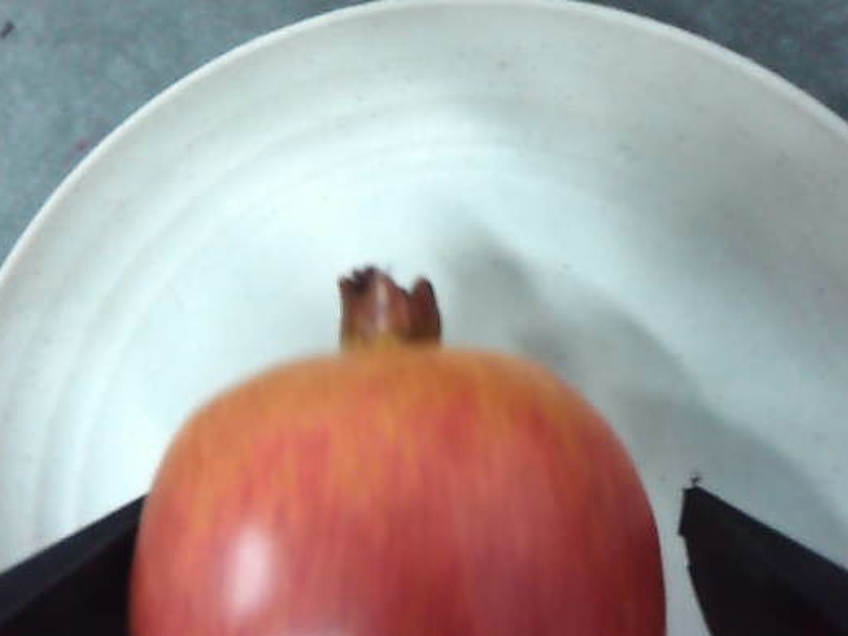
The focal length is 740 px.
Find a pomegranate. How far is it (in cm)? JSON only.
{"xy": [397, 537], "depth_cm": 7.8}
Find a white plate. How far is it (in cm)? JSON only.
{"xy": [633, 213], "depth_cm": 14.9}
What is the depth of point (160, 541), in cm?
8.6
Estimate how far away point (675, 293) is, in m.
0.147
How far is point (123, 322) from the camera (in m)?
0.163
